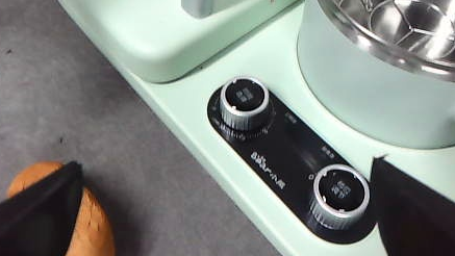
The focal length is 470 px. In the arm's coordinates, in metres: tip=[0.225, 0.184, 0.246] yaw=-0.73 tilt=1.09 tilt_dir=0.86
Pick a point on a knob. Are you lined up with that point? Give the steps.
Knob: at (340, 194)
Going straight down, the gripper lands: below the picture
Offset right in the picture ≈ 0.064 m
Offset up in the picture ≈ 0.067 m
Picture right, in the arm's axes = (cos(yaw), sin(yaw)) = (cos(-0.73), sin(-0.73)) = (0.745, -0.667)
Picture up, in the arm's axes = (-sin(yaw), cos(yaw)) = (0.667, 0.745)
Move = offset right · picture right + offset up · picture up = 0.064 · (0.745, -0.667) + 0.067 · (0.667, 0.745) = (0.092, 0.007) m
Target = tip + move = (0.225, 0.184) + (0.092, 0.007) = (0.317, 0.191) m
Distance to move = √(0.092² + 0.007²) = 0.092 m
Lined up (within 0.02 m)? 0.092 ≥ 0.02, so no
